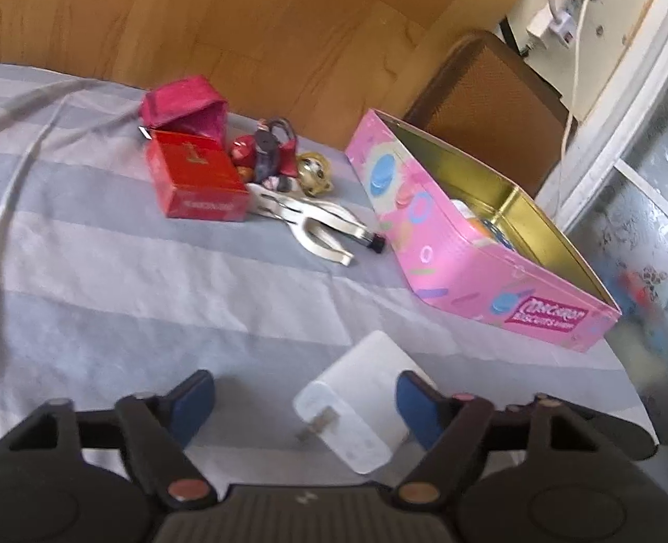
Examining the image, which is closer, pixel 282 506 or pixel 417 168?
pixel 282 506

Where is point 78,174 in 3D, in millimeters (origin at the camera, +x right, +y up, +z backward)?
(-167, 66, -211)

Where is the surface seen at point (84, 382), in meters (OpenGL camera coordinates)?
(-0.096, -0.043, -0.124)

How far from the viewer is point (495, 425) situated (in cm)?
8.9

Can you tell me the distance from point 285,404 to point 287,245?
12.4 centimetres

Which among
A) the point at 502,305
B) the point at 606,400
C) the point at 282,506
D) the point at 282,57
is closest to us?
the point at 282,506

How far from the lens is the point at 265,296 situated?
21.5cm

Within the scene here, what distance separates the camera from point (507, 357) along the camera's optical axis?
29.7cm

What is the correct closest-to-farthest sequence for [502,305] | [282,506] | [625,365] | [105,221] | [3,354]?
1. [282,506]
2. [3,354]
3. [105,221]
4. [502,305]
5. [625,365]

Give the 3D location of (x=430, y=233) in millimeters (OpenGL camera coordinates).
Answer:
(75, 30, -298)

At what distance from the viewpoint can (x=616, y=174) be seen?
0.617 m

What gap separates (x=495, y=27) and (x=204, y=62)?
1.371ft

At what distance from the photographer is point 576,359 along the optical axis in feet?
1.244

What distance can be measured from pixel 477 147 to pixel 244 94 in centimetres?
37.0

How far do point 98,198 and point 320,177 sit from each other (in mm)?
187

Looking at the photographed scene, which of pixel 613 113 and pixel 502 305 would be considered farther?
pixel 613 113

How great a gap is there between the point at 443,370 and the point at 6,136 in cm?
35.7

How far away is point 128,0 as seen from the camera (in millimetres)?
307

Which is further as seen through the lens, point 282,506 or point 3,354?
point 3,354

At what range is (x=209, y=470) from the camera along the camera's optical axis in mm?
126

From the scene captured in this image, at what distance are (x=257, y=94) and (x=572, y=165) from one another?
61.6cm

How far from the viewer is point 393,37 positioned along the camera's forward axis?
0.442m

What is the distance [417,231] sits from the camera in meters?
0.313
